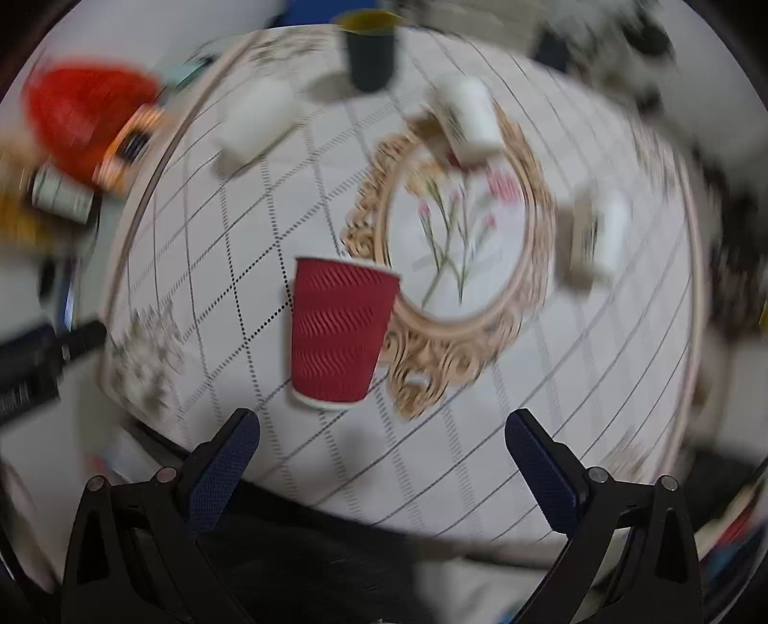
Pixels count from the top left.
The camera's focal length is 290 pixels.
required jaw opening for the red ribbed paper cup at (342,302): 2.8 inches
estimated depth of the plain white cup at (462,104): 8.9 inches
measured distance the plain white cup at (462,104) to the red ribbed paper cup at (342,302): 9.2 inches
